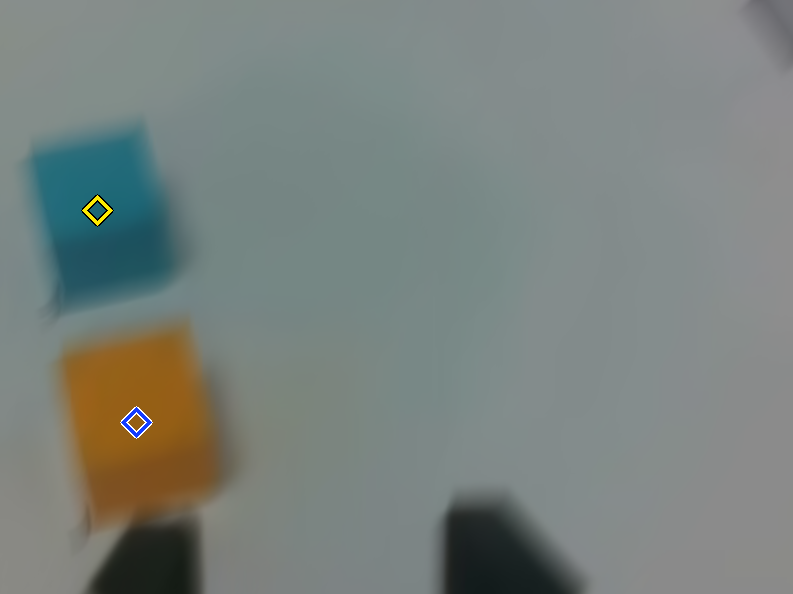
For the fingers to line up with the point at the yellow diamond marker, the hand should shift 5.0 centimetres left.
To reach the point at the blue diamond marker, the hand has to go left.
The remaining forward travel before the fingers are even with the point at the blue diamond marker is 22.2 centimetres.
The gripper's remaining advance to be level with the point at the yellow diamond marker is 29.3 centimetres.
